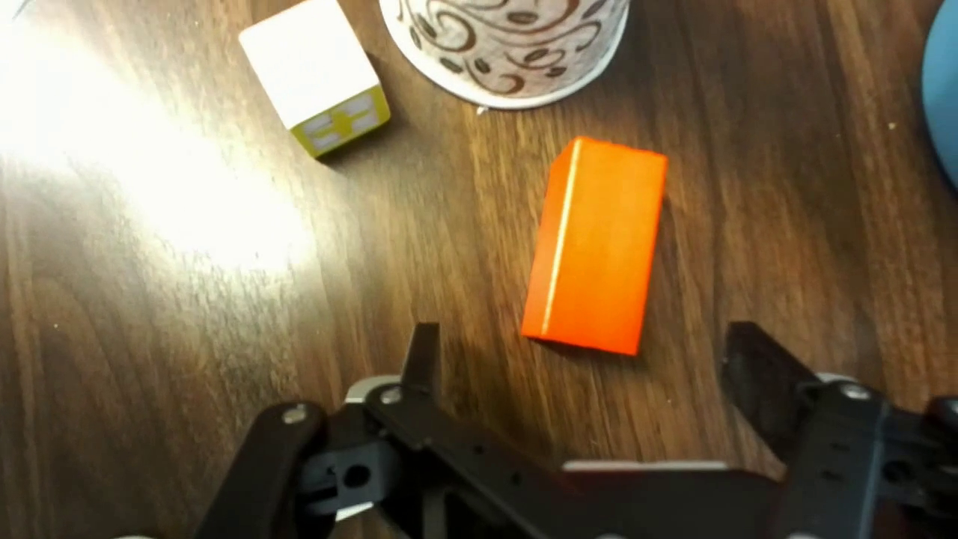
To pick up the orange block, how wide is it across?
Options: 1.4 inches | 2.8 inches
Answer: 1.4 inches
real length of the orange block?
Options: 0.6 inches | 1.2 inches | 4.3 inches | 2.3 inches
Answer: 2.3 inches
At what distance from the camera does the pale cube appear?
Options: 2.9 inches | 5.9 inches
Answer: 5.9 inches
